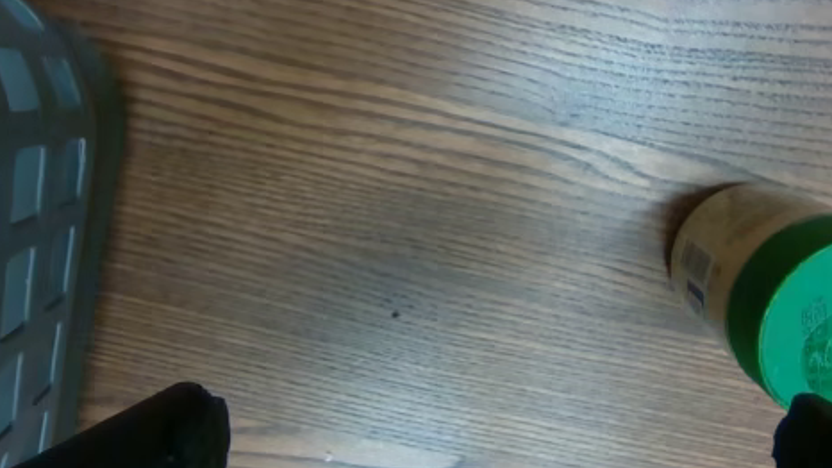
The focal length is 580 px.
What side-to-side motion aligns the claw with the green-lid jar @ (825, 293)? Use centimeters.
10.1 centimeters right.
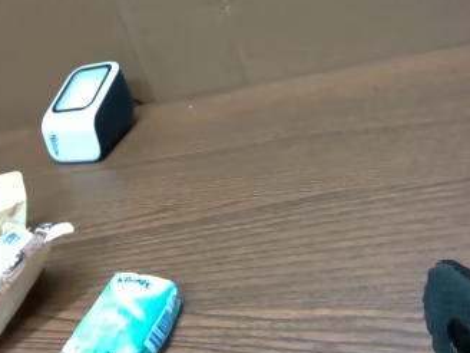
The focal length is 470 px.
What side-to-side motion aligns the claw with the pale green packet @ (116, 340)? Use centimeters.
5.5 centimeters left.
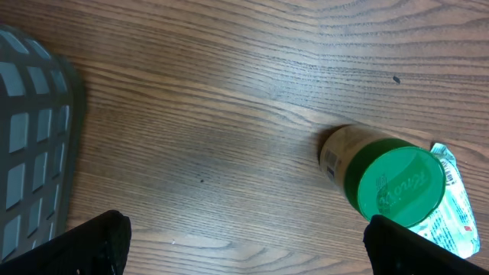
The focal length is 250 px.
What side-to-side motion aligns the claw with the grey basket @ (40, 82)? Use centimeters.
13.1 centimeters left.
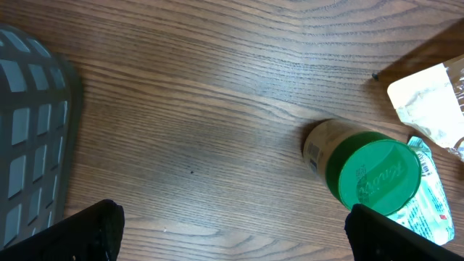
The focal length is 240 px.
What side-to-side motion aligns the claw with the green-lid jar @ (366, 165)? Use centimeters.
10.1 centimeters right.
